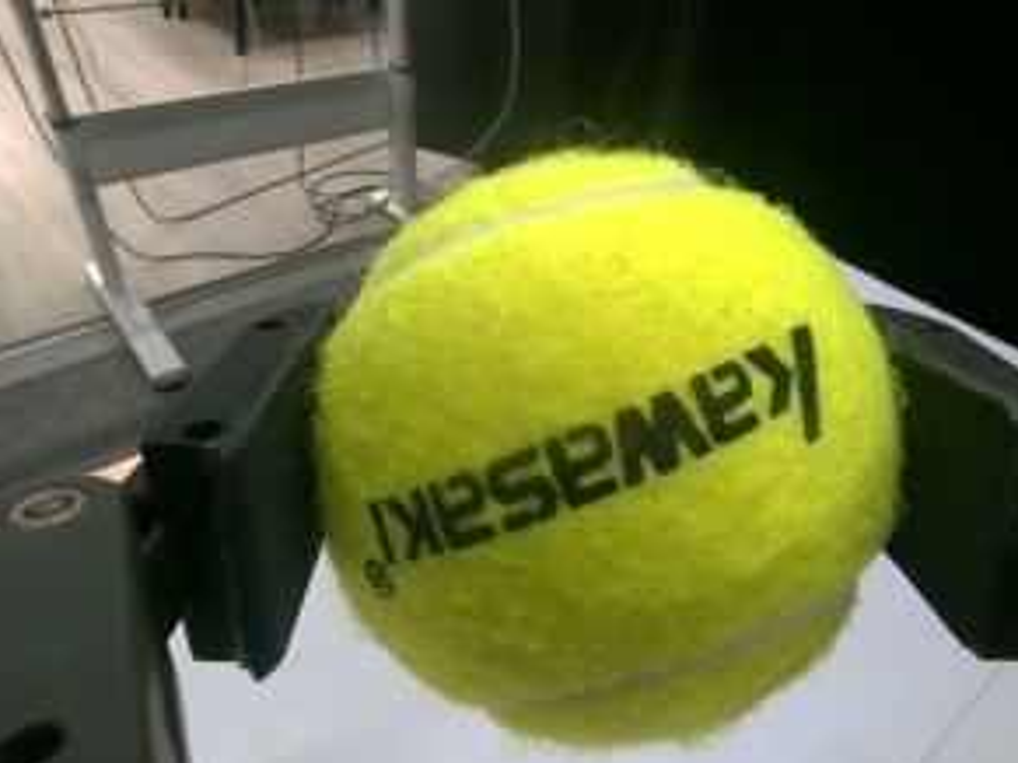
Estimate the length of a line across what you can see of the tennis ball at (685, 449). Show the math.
Real size ≈ 5.3 cm
Endpoints: (320, 449), (897, 449)
Size in pixels = 897 - 320 = 577 px
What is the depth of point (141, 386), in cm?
148.8
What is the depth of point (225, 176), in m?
2.275
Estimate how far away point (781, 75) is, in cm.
138.7
